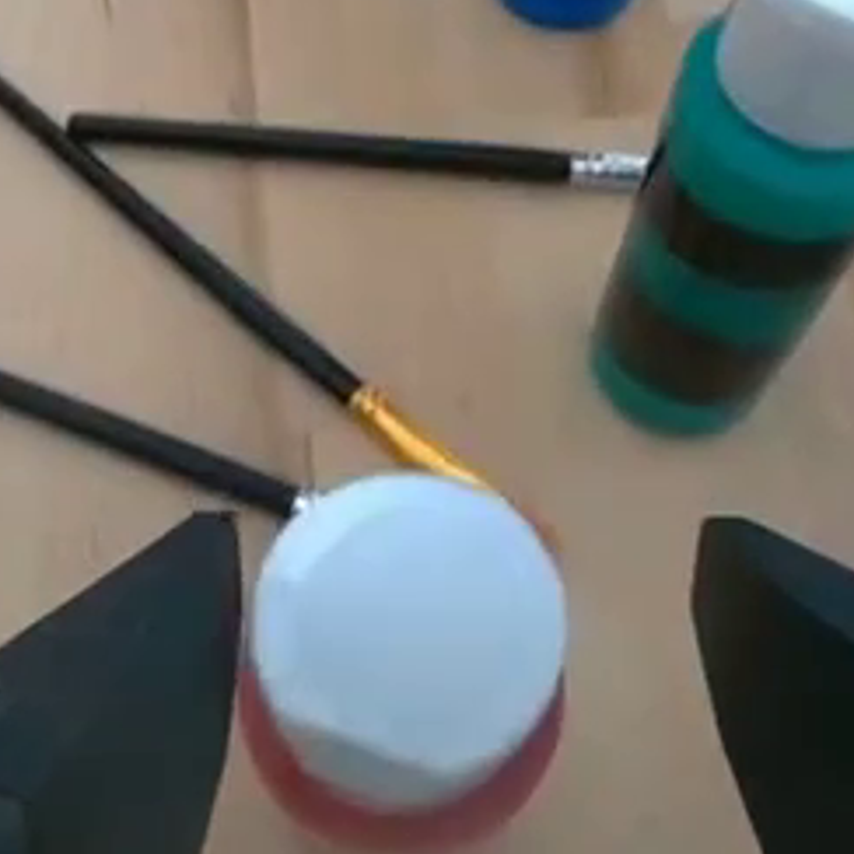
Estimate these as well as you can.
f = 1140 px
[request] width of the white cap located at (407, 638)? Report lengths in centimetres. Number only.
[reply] 2.6
